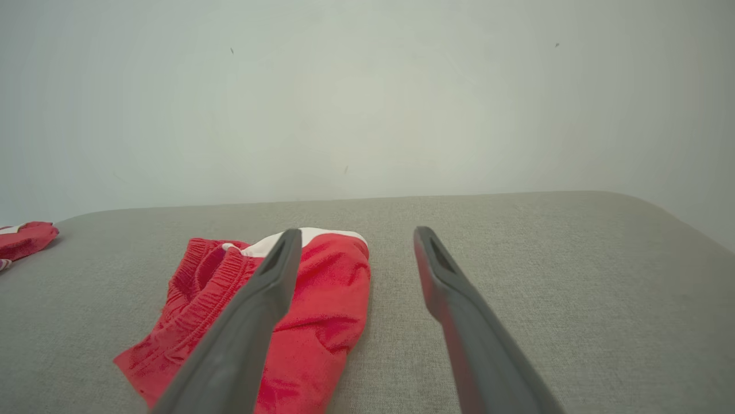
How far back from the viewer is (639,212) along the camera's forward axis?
34.9 centimetres

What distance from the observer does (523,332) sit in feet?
0.68

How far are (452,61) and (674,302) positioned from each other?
0.46 metres

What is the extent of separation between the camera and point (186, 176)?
25.52 inches

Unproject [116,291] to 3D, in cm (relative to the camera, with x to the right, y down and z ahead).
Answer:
(-26.6, 6.8, 28.4)

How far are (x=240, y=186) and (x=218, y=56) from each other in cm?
26.3

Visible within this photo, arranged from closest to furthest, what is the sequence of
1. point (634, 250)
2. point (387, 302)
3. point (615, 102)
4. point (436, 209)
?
point (387, 302) → point (634, 250) → point (436, 209) → point (615, 102)

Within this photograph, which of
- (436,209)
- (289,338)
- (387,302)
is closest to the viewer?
(289,338)

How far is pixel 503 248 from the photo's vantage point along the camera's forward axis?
29.2 cm

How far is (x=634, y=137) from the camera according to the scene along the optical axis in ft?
1.64

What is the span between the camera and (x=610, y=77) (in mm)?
464

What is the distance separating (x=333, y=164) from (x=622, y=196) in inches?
19.94

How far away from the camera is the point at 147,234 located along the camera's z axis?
1.291 ft

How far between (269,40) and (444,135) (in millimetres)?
370

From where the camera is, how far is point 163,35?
1.703ft

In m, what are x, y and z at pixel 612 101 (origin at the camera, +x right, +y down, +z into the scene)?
(0.439, -0.224, 0.478)

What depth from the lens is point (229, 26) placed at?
0.50 metres

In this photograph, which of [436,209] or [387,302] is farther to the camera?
[436,209]

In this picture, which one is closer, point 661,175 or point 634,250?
point 634,250

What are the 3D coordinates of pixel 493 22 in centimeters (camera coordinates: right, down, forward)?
(21.0, -34.1, 45.3)

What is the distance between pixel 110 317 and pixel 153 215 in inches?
10.30

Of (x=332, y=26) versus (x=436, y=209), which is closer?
(x=436, y=209)

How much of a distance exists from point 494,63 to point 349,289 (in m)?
0.49
